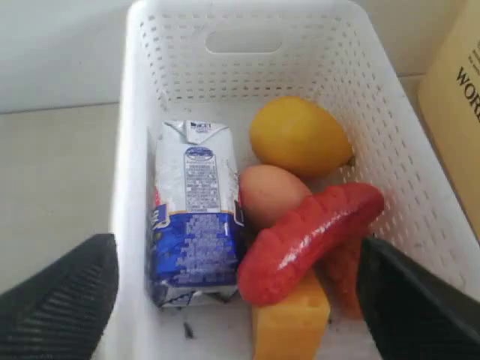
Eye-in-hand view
Depth reading at the lemon?
about 23 centimetres
The gripper tips — how far from the milk carton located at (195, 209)?
about 7 centimetres
Say whether the yellow block is less than 9 centimetres from the pincer tips.
yep
gap between jaw tips and the egg?
about 10 centimetres
How far do I need to slide sideways to line up with the red sausage?
right by 3 centimetres
Please estimate how far the red sausage lies ahead of the gripper tips along its pointing axis.
about 5 centimetres
